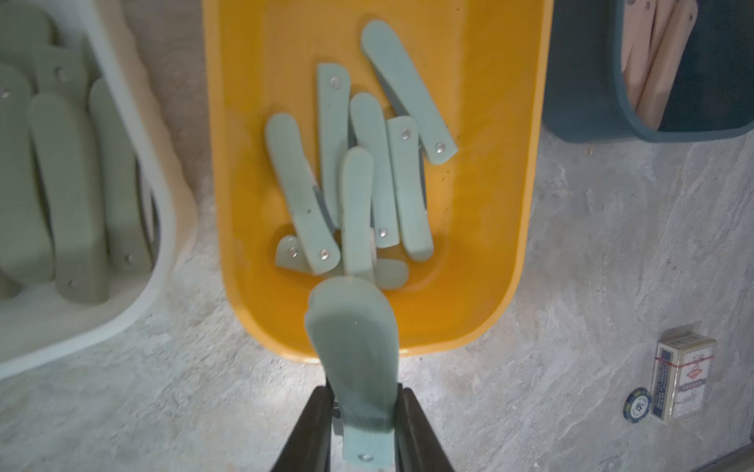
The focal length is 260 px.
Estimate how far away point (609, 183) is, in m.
0.244
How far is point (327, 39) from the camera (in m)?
0.167
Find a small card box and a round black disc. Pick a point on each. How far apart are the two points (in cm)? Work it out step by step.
Small card box: pixel (680, 379), depth ≈ 28.9 cm
Round black disc: pixel (637, 404), depth ≈ 30.2 cm
Offset across the image ≈ 4.8 cm
Depth offset = 30.2 − 28.9 = 1.3 cm
Distance = √(offset across the image² + depth offset²) = √(4.8² + 1.3²) = 5.0 cm
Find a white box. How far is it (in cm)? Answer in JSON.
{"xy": [164, 212], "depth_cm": 10.4}
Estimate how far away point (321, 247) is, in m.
0.178
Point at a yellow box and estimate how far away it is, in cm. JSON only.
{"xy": [529, 183], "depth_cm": 15.0}
